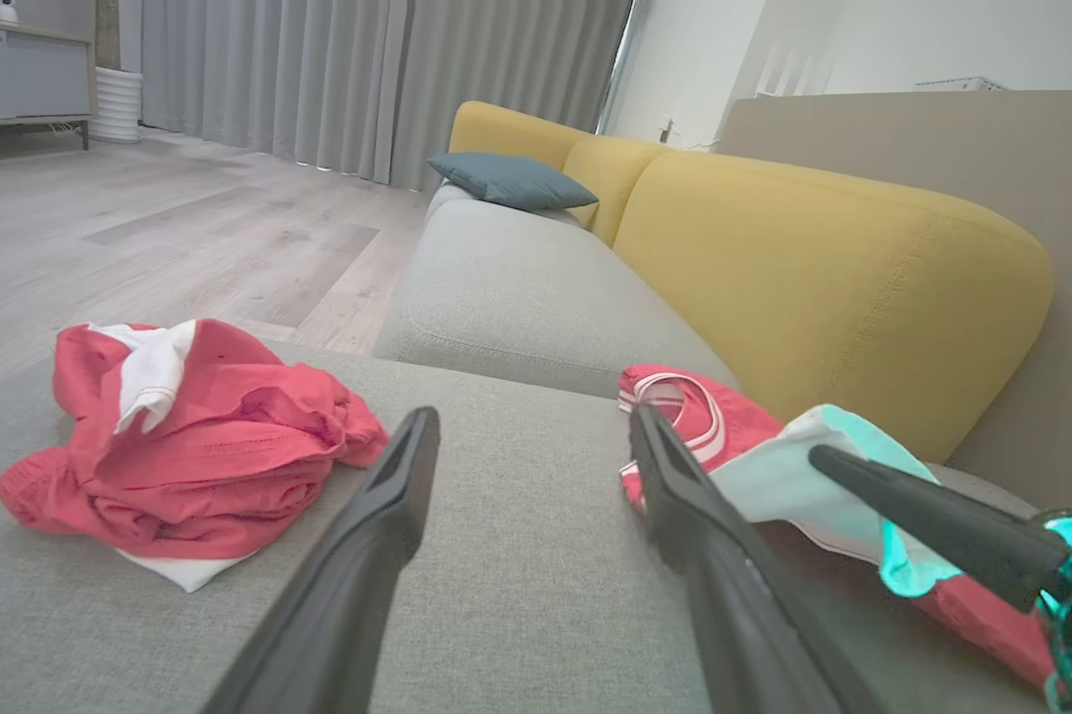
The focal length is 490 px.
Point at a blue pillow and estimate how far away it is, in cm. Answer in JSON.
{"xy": [515, 181], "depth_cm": 164.4}
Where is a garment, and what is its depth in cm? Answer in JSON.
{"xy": [215, 429], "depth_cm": 23.0}
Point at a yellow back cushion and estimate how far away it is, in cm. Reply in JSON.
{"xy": [860, 286], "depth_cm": 64.2}
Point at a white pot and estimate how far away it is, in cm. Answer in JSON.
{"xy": [114, 125], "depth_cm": 245.1}
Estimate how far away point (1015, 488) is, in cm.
67.8
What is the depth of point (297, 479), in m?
0.246
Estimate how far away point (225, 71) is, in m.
3.047
